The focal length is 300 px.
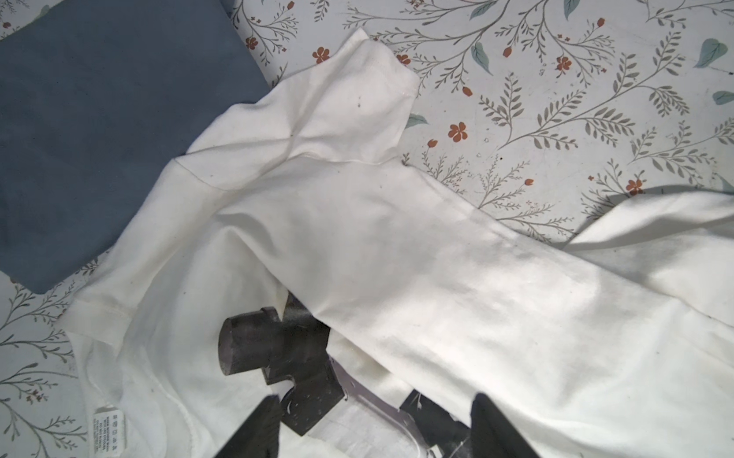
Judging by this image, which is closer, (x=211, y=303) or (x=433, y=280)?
(x=211, y=303)

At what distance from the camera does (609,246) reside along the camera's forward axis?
8.69 inches

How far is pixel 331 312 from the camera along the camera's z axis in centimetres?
21.7

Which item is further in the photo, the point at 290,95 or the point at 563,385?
the point at 290,95

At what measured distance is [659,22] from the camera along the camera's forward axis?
257 millimetres

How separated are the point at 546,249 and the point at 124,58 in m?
0.378

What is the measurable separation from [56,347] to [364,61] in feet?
1.129

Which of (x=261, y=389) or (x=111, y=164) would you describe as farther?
(x=111, y=164)

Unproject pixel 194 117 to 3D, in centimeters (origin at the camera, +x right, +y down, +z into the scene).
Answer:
(-13.9, -8.4, 24.7)

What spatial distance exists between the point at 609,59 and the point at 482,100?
111mm

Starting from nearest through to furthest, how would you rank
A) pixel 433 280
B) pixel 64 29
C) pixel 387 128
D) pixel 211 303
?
pixel 211 303 < pixel 433 280 < pixel 387 128 < pixel 64 29

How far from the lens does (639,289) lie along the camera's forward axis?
0.649ft

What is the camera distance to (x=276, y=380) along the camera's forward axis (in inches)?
7.85

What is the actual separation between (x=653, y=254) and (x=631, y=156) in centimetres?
7.5

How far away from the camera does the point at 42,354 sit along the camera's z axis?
246mm

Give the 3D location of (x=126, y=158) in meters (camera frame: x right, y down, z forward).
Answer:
(-0.189, -0.052, 0.241)

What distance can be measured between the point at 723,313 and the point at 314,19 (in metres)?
0.397

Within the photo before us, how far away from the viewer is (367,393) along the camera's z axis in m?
0.193

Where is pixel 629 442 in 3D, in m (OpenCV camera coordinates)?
(0.181, 0.138, 0.194)

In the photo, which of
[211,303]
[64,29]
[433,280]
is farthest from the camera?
[64,29]

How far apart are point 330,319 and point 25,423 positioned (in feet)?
0.849

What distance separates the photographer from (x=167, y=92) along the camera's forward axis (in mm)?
255

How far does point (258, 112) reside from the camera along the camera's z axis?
0.246 meters
